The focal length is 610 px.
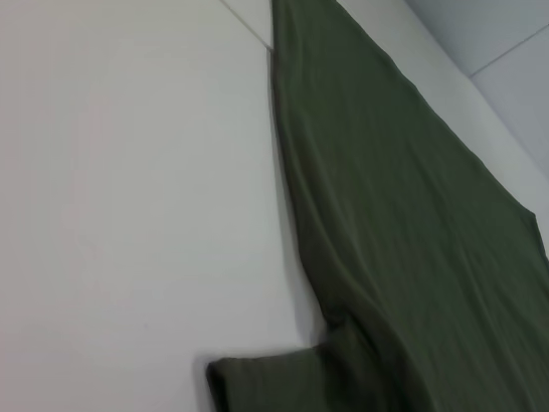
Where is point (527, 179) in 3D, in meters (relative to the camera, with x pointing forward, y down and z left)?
(1.025, -0.043, -0.413)

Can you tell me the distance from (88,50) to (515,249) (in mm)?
545

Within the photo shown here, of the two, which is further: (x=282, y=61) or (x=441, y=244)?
(x=441, y=244)

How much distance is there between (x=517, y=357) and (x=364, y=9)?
0.416 meters

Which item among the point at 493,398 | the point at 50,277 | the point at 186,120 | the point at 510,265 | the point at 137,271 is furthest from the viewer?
the point at 510,265

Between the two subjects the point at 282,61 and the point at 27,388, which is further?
the point at 282,61

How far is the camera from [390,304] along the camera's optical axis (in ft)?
1.139

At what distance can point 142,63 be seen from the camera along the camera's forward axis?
27.7 centimetres

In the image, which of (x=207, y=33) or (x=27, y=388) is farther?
(x=207, y=33)

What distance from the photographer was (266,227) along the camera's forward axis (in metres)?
0.289

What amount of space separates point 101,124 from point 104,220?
0.045 metres

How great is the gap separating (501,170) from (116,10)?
71.1 cm

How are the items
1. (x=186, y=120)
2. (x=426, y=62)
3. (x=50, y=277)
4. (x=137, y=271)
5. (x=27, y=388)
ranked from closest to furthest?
(x=27, y=388)
(x=50, y=277)
(x=137, y=271)
(x=186, y=120)
(x=426, y=62)

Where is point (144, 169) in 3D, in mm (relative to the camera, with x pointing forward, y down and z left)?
(238, -14, 51)

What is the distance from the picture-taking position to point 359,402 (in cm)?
25.6

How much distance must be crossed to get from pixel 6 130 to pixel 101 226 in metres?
0.042

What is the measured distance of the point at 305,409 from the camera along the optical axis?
23.7cm

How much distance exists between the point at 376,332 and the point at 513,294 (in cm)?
33.9

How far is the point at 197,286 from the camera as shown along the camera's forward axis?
0.225 meters

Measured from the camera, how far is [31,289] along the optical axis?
16.9cm

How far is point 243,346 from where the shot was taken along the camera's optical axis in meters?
0.228

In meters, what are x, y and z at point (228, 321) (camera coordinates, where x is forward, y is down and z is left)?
(0.229, 0.043, 0.017)

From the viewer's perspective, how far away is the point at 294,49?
443 millimetres
